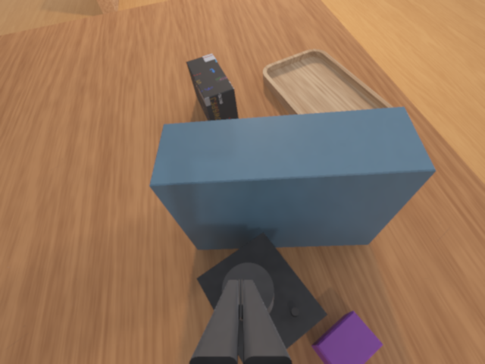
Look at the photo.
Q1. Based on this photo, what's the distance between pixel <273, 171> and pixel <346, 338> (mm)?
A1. 140 mm

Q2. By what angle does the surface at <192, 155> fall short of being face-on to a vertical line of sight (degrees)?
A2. 0 deg

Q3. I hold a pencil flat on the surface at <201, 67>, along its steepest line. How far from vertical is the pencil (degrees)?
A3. 90 deg

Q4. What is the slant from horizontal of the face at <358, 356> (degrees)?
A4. 0 deg

